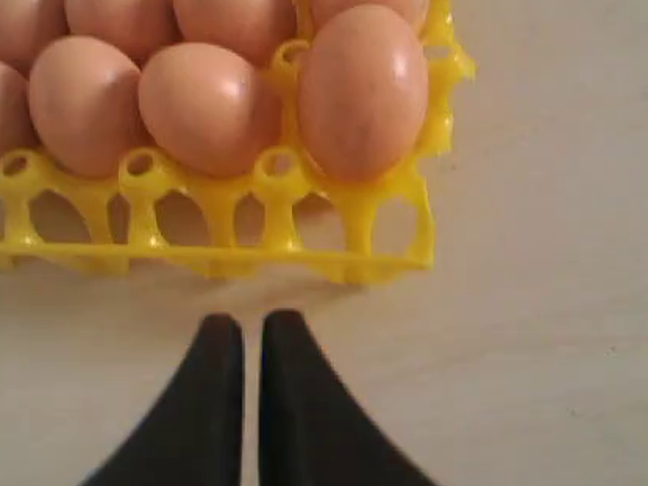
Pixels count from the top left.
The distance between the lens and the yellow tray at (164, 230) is 28.4cm.
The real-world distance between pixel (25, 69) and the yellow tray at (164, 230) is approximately 8.6cm.
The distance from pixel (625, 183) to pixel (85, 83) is 19.2cm.
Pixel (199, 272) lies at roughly 27.8cm from the camera.
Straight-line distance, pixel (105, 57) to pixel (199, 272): 8.4cm.
